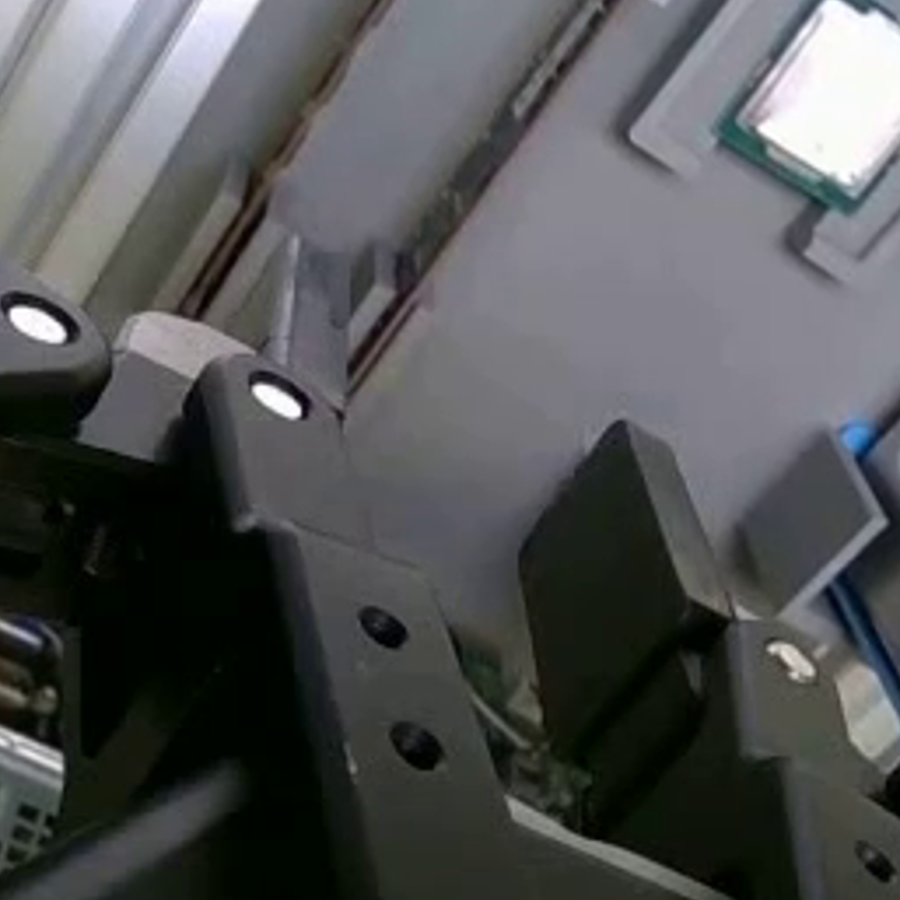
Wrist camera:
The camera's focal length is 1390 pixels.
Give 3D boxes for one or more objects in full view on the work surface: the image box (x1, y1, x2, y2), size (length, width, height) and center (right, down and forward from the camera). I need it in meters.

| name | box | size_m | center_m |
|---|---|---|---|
| gray plastic holder | [742, 434, 889, 616] | [0.033, 0.009, 0.035] | [0.081, 0.015, 0.319] |

